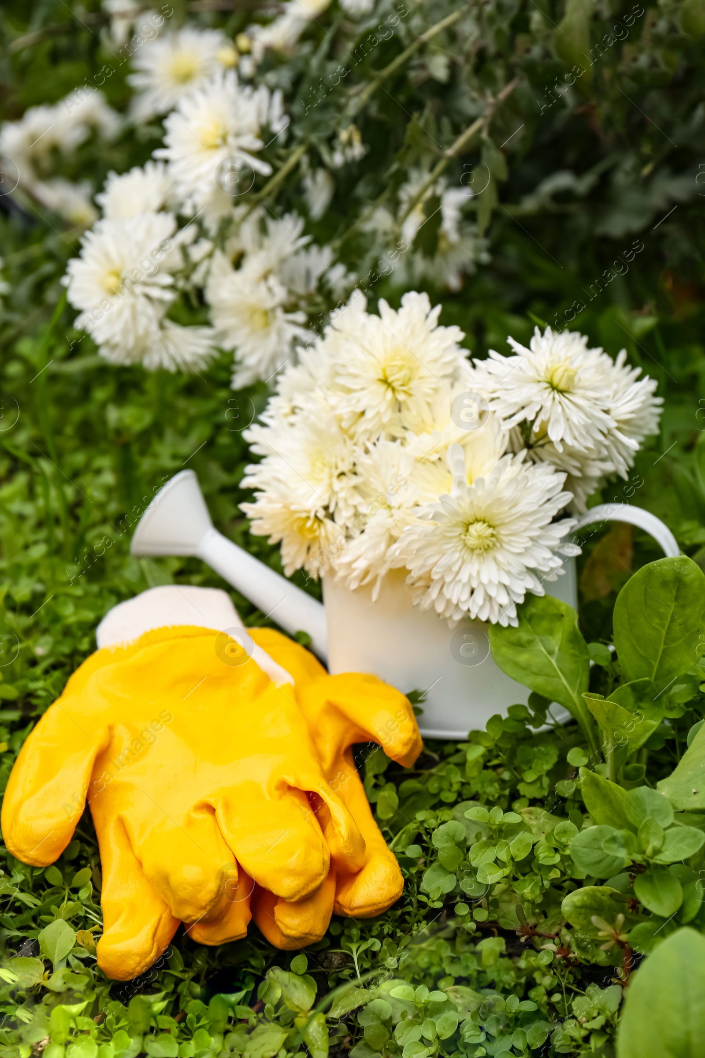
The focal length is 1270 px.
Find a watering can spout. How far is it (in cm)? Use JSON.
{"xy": [225, 556], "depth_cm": 70.7}
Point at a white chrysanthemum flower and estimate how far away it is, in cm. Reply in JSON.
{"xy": [486, 540], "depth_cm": 61.5}
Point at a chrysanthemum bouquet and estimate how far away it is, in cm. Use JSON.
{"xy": [440, 455], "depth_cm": 63.4}
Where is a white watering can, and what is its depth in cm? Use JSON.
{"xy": [362, 618], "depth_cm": 65.2}
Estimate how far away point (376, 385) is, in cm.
65.7
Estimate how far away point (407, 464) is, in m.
0.634
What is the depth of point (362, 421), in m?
0.656
